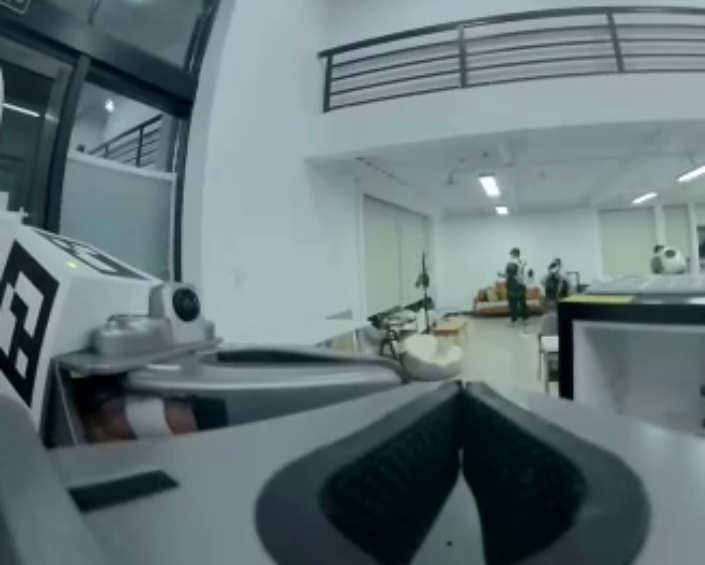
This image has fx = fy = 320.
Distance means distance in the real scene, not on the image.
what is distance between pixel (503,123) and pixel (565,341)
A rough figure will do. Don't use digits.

Two hundred sixty-two centimetres

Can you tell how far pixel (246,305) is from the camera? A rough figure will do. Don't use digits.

Two hundred seventy-nine centimetres

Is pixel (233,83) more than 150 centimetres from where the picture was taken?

Yes

